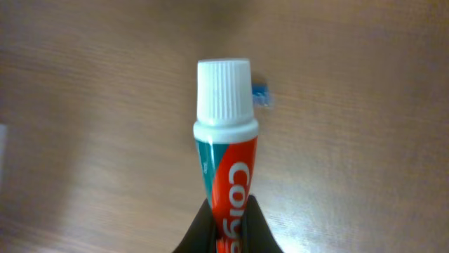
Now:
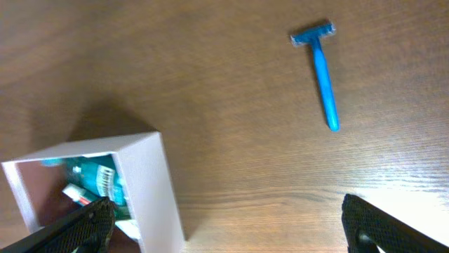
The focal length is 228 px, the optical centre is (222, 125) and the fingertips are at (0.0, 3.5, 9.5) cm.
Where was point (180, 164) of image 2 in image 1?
[22, 182]
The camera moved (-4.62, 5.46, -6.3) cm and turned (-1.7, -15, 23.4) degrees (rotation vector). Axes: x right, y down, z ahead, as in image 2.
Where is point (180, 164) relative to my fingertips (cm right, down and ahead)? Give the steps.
Same point in image 1: (22, 182)
Lens distortion: small
Without the rotation = (22, 182) rotated by (1.7, 15, -23.4) degrees = (139, 219)
Disparity in y = 219 - 164 = 55 px
Pixels from centre = 219 - 125 = 94 px
Depth = (focal length * move down - pixels from centre * move ahead) / disparity = (228 * 5.46 - 94 * (-6.3)) / 55 = (1244.88 - (-592.2)) / 55 = 1837.08 / 55 = 33.4 cm
Right of the camera = (x - centre x) * depth / focal length = (180 - 222) * 33.4 / 228 = -6.2 cm
Down from the camera = (y - centre y) * depth / focal length = (164 - 125) * 33.4 / 228 = 5.7 cm
From the fingertips = (right, down, depth) - fingertips = (-6.2, 5.7, 33.4) - (0.0, 3.5, 9.5) = (-6.2, 2.2, 23.9) cm
Between the fingers? no
